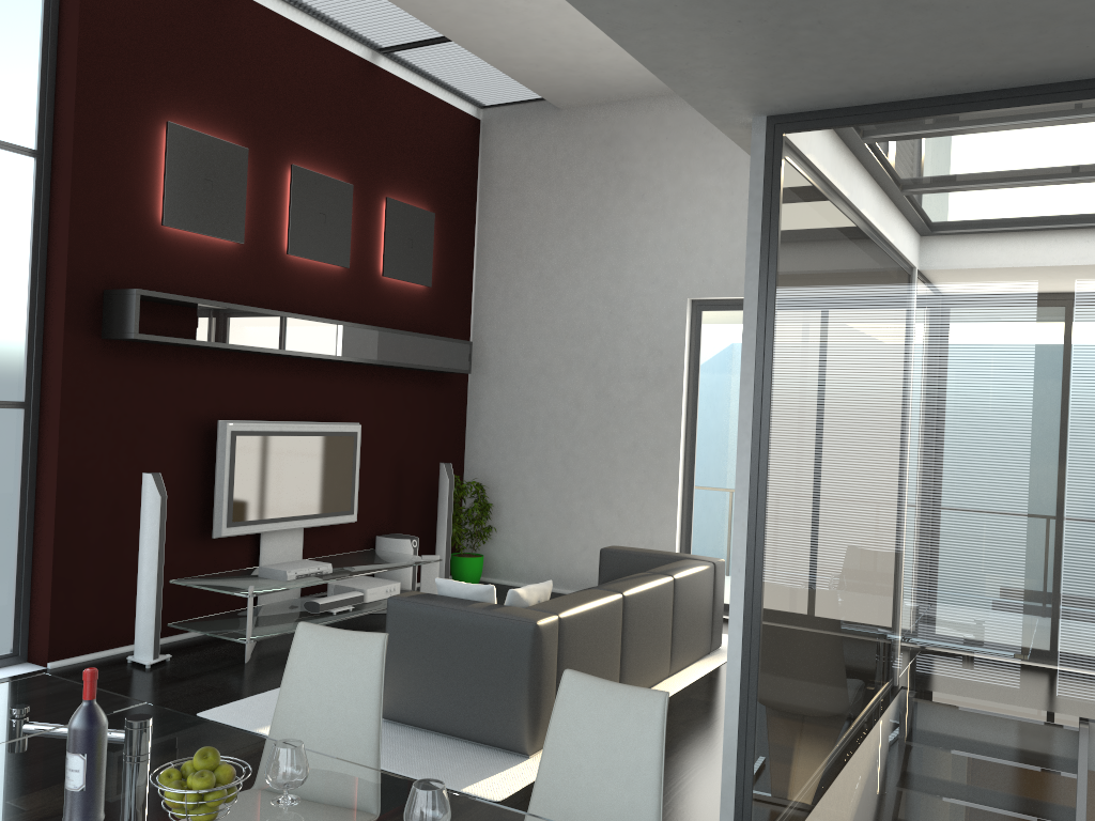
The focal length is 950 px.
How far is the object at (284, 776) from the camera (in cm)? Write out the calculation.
Opposite edges: (297, 739), (279, 805)
True size ~ 15.7 cm
Apparent size = sqrt((297 - 279)**2 + (805 - 739)**2) = 68 px
Distance = focal length * true size / apparent size = 950 * 15.7 / 68 = 219.3 cm
